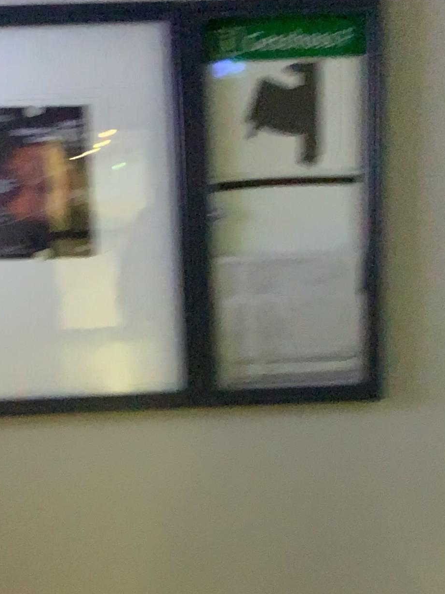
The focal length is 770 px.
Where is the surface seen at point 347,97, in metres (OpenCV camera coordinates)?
(0.35, -0.56, 2.15)

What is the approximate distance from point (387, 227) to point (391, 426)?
60cm

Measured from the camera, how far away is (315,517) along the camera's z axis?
2.34 meters

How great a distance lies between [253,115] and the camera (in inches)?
84.8

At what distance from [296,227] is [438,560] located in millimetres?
1123

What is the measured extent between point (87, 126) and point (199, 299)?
578 millimetres

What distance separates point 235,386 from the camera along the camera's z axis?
226 cm

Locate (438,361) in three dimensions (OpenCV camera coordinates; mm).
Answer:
(639, 191, 2271)

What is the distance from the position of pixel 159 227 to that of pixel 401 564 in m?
1.27

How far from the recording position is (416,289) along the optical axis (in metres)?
2.24

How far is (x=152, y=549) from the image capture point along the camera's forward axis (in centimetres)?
235

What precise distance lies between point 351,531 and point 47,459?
951 millimetres

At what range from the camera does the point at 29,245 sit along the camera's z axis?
221 cm

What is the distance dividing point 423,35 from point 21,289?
134cm

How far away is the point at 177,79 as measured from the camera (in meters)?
2.13

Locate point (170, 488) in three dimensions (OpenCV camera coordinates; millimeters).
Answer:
(-158, 580, 2323)

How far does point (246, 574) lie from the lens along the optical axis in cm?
237

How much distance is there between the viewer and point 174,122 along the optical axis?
2156 millimetres
